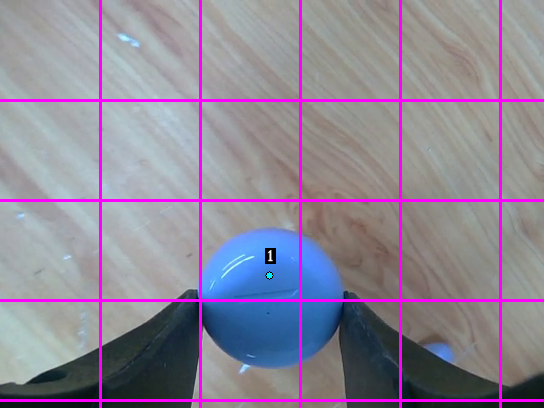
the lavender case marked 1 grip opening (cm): 4.7
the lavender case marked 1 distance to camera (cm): 12.7
